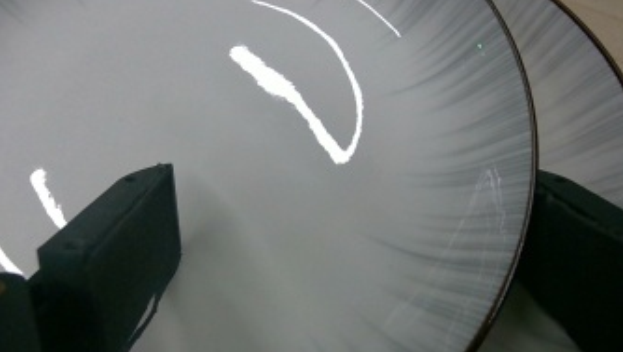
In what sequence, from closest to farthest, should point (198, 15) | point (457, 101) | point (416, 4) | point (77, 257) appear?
point (77, 257) → point (457, 101) → point (416, 4) → point (198, 15)

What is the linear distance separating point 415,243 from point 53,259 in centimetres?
7.4

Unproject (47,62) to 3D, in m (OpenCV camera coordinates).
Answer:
(-0.102, -0.044, 0.151)

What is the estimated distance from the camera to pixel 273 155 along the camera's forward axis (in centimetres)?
12.2

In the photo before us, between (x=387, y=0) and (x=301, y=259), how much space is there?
93 millimetres

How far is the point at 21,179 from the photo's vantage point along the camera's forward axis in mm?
122

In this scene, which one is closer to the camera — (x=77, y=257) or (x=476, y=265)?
(x=77, y=257)

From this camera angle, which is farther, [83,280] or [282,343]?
[282,343]

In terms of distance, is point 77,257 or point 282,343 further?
point 282,343

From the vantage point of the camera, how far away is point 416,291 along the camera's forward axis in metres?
0.091

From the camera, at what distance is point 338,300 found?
96mm

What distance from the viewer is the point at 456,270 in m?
0.089

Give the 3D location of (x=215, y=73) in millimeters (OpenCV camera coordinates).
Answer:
(-35, -37, 145)

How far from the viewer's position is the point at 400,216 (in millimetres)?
102

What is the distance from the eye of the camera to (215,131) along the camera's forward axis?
0.132 m

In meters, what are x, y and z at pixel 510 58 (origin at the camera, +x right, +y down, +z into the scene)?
(0.048, -0.028, 0.097)

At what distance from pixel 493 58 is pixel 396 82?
33 millimetres

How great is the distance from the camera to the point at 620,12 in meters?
0.160

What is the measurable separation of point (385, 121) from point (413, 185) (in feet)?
0.083

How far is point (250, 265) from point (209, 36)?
96mm

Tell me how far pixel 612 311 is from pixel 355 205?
0.188 ft

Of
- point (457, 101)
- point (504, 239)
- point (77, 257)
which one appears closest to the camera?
point (77, 257)

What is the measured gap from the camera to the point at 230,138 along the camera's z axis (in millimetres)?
129
